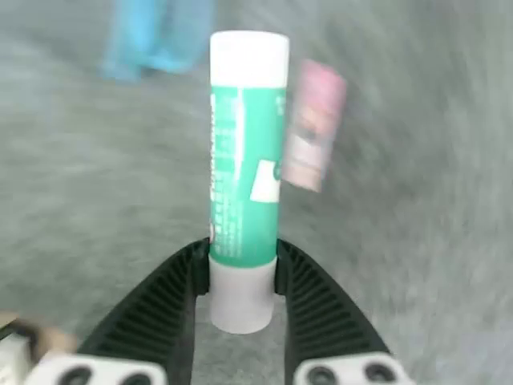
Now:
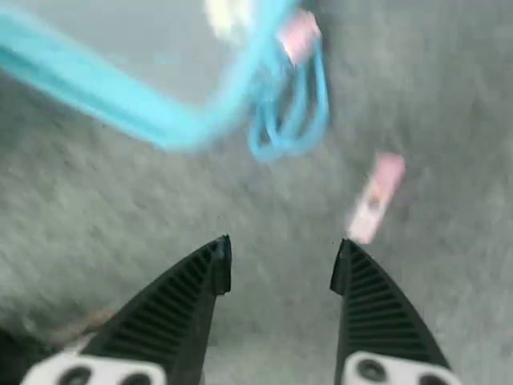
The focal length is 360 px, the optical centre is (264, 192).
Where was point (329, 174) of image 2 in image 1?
hidden
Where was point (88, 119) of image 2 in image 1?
out of view
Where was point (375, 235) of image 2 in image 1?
[319, 179]
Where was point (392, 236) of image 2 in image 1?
[339, 178]
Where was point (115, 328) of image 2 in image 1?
on the gripper
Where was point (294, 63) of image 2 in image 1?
out of view
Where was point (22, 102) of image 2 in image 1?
out of view
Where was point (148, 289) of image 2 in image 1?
on the gripper
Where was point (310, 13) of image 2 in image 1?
out of view
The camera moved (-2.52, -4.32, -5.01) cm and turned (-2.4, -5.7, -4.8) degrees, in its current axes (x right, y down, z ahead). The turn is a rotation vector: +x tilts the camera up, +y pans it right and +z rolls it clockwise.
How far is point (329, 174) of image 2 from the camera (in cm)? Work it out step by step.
Match in image 1: hidden, so can't triangulate
Depth ≈ 24.3 cm
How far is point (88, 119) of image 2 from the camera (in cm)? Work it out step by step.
Match in image 1: out of view, so can't triangulate
Depth ≈ 22.7 cm
